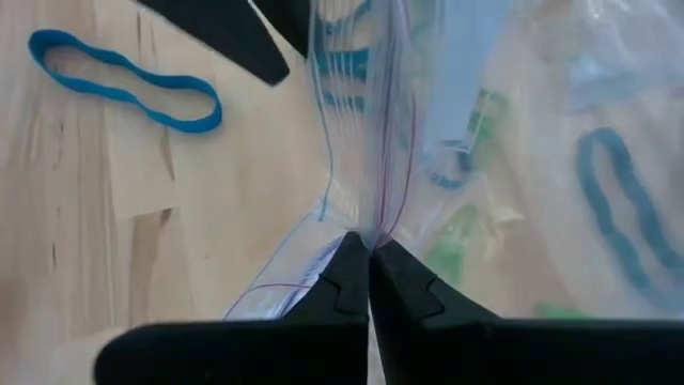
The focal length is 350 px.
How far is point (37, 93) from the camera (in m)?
0.271
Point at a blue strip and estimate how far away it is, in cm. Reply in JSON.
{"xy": [46, 39], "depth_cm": 27.8}
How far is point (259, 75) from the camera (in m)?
0.102
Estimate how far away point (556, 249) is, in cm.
27.9
